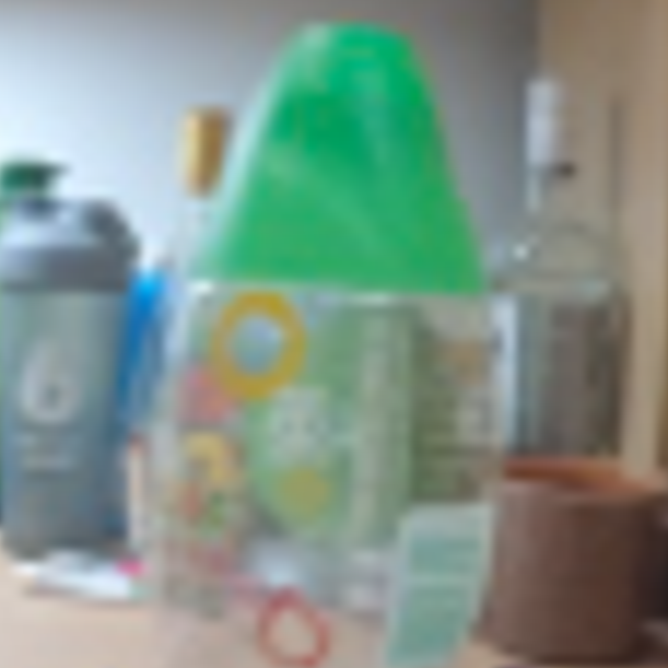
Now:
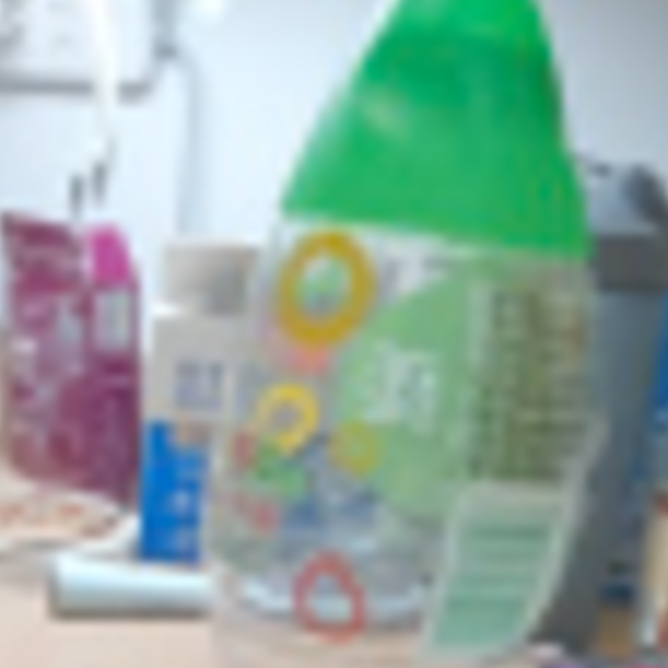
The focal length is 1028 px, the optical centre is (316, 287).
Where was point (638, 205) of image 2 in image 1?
[89, 225]
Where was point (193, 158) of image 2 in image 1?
out of view
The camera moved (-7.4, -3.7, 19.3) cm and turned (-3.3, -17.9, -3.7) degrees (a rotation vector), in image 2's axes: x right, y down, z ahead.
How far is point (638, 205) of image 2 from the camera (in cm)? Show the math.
In image 1: (89, 225)
Lens distortion: too large to triangulate
Depth ~ 41.4 cm
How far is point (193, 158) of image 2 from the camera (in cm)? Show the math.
In image 1: out of view, so can't triangulate
Depth ~ 74.8 cm
